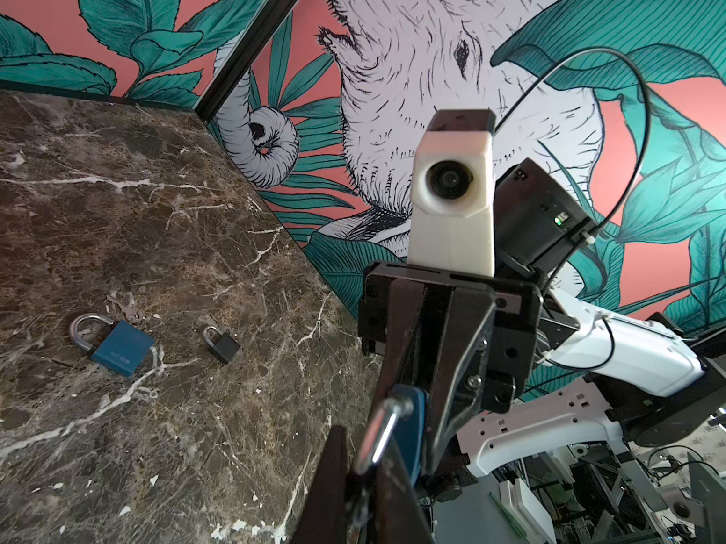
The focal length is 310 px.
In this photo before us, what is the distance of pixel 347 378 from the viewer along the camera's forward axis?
0.599 metres

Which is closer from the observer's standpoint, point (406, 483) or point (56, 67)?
point (406, 483)

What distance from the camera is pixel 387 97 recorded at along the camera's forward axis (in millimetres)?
634

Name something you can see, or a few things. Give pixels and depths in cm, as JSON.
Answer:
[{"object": "small black padlock", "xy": [223, 344], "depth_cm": 41.8}, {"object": "silver shackle", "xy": [380, 435], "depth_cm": 8.2}, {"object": "blue padlock", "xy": [119, 347], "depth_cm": 31.7}]

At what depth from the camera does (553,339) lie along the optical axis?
28.3 centimetres

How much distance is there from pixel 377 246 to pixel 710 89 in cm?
61.6

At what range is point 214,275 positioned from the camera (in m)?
0.479

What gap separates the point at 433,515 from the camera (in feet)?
1.883

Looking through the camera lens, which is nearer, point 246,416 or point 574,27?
point 246,416

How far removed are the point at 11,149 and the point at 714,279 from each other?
3.588ft

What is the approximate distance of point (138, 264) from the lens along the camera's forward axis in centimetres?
39.4

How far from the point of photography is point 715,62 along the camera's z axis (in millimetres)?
494

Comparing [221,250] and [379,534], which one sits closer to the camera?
[379,534]

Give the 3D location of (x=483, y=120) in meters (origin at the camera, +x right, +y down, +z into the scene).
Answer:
(0.056, -0.066, 0.145)

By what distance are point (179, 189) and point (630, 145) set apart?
2.576 feet

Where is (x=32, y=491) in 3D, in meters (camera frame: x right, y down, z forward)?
(-0.249, 0.154, 0.237)

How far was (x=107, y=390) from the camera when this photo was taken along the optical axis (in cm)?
30.5

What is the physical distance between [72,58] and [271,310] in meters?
0.453
